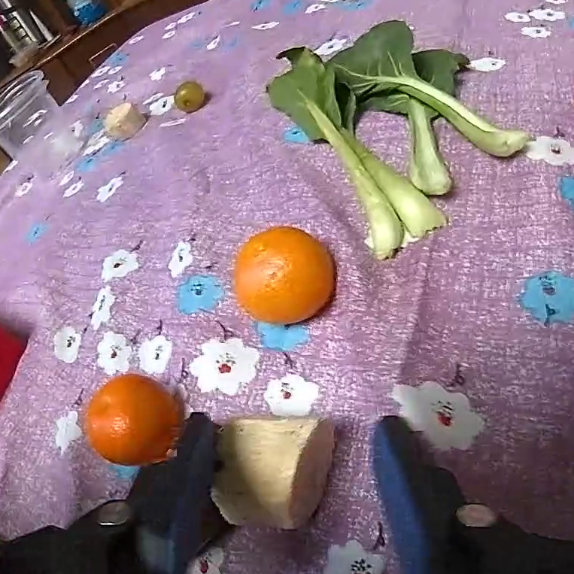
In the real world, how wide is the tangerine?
37 millimeters
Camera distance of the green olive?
311 millimeters
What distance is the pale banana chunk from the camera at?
113 millimeters
